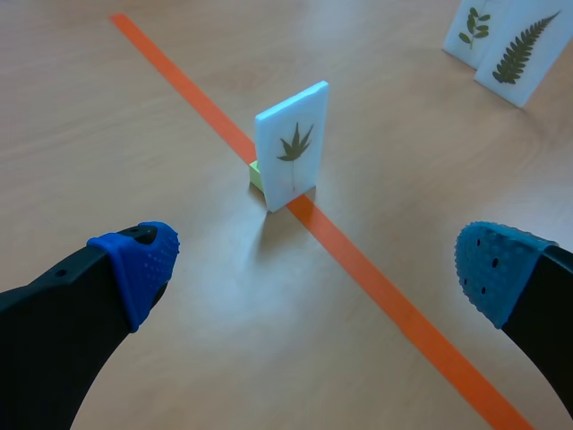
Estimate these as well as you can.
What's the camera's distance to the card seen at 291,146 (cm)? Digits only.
22.3
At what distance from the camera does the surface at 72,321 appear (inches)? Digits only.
2.8
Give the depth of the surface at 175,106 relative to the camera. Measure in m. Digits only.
0.314
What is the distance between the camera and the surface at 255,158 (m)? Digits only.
0.289
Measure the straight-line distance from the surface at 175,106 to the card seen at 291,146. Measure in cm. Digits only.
14.8
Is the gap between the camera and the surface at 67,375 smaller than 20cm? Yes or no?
Yes
